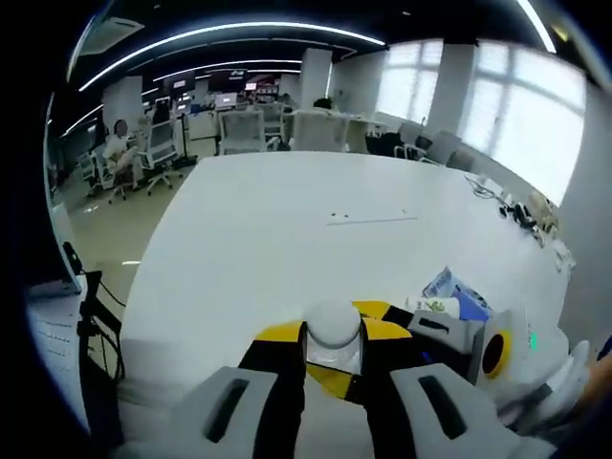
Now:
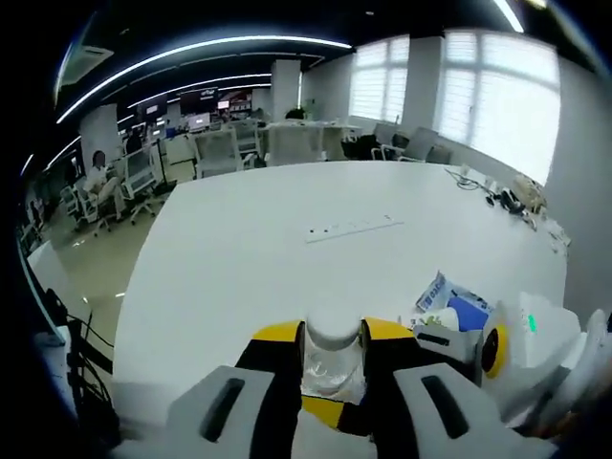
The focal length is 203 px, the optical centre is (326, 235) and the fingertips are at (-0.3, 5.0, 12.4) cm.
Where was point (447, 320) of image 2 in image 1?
[449, 308]
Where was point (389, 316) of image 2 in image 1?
[397, 298]
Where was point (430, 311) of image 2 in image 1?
[435, 297]
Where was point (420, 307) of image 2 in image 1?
[425, 295]
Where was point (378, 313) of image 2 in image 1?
[386, 294]
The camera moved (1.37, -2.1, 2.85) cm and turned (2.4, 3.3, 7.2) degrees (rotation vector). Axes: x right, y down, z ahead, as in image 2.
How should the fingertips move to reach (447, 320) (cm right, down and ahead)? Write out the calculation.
In image 1: (449, 308)
Lens distortion: too large to triangulate
Estimated depth ≈ 22.0 cm
Right of the camera ≈ 16.1 cm
Down from the camera ≈ 11.4 cm
Offset = (right, down, depth) - fingertips = (16.1, 11.4, 22.0) - (-0.3, 5.0, 12.4) = (16.4, 6.4, 9.6) cm
Between the fingers? no
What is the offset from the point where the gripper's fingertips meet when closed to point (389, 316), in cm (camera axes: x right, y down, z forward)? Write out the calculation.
In image 1: (397, 298)
Lens distortion: too large to triangulate
Estimated depth ≈ 30.4 cm
Right of the camera ≈ 10.3 cm
Down from the camera ≈ 13.3 cm
Offset = (right, down, depth) - fingertips = (10.3, 13.3, 30.4) - (-0.3, 5.0, 12.4) = (10.6, 8.3, 18.0) cm
Between the fingers? no
